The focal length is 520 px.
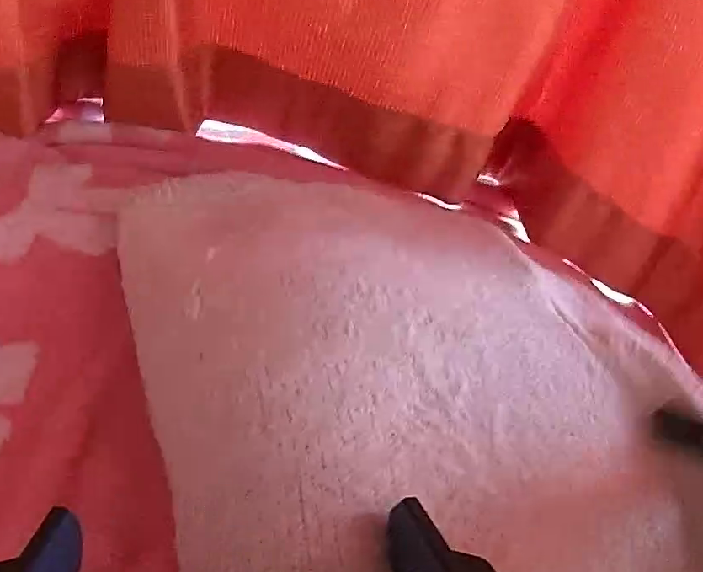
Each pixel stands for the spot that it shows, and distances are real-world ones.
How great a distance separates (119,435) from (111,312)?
7.1 cm

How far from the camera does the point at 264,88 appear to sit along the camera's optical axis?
0.363 m

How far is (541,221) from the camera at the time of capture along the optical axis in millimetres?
429

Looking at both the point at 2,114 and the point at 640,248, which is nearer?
the point at 2,114

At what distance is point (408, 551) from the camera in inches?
4.19

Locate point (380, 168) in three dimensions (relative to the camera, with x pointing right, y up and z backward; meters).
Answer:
(0.025, 0.093, -0.410)

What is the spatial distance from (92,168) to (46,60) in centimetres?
8.9

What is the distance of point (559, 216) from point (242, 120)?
0.877 feet

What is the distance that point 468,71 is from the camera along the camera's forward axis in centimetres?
35.3

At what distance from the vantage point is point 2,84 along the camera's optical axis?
0.279 metres

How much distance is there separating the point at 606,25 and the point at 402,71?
0.169 meters

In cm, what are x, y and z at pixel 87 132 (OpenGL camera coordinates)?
(-18.6, 12.1, -34.0)

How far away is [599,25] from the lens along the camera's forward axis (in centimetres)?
32.9

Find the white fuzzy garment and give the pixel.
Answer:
(401, 431)

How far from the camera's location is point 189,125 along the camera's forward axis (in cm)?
36.5

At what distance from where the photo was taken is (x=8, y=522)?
136 millimetres

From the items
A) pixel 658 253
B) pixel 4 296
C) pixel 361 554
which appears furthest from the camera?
pixel 658 253

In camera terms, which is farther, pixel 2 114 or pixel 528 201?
pixel 528 201
